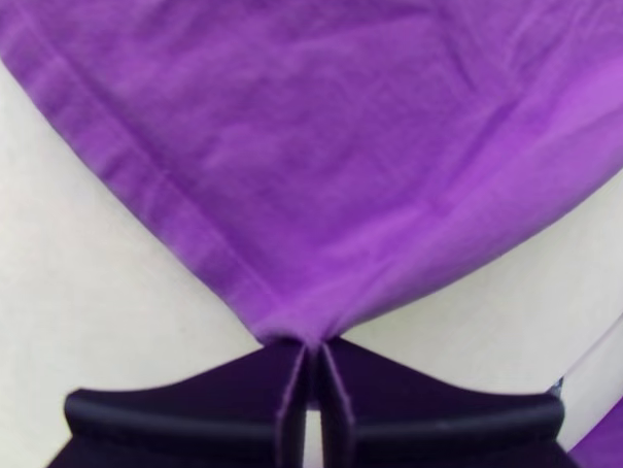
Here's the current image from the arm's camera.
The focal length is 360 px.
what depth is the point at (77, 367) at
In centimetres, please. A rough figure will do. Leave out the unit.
12
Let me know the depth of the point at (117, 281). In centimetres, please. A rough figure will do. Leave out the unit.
12
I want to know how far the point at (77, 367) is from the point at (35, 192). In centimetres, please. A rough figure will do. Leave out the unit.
8
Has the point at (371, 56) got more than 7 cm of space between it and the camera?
Yes.
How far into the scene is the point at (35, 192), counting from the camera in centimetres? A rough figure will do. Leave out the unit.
10
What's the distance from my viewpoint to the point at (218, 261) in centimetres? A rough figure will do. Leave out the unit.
12
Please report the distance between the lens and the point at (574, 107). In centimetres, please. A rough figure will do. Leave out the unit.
13
